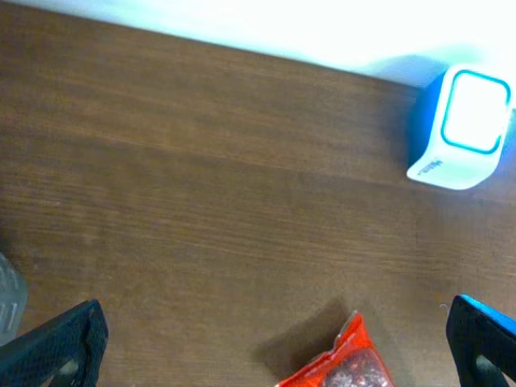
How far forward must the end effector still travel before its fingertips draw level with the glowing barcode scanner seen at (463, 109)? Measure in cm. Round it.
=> 32 cm
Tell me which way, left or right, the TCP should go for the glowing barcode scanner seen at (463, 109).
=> Right
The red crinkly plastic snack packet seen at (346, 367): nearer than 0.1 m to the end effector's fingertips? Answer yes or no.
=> No
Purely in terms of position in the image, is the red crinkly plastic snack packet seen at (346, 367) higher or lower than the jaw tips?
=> Lower
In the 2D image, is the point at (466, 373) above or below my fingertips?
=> Below
